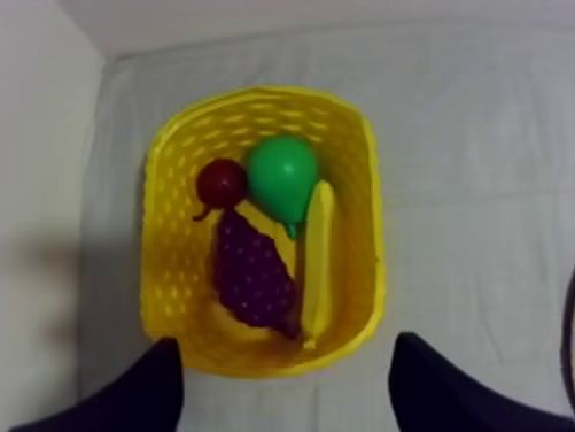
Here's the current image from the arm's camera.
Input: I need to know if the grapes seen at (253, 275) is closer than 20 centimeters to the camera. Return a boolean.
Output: False
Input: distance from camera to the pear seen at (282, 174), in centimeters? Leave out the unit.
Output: 40.2
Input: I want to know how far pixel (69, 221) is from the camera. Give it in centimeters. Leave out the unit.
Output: 47.5
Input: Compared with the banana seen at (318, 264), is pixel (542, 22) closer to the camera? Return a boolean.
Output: False
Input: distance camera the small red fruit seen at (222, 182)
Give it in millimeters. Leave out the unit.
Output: 425
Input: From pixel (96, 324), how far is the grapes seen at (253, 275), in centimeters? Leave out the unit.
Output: 22.5
